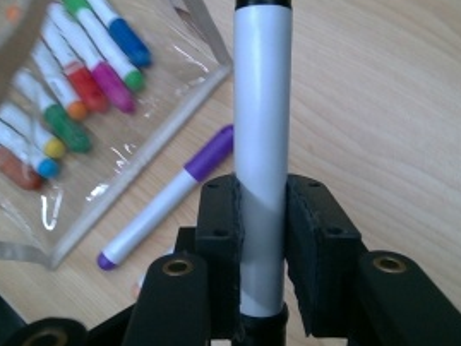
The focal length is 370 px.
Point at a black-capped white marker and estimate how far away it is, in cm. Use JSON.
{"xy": [261, 127], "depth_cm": 9.8}
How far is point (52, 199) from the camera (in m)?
0.284
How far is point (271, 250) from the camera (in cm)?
10.4
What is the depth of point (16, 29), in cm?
13.1
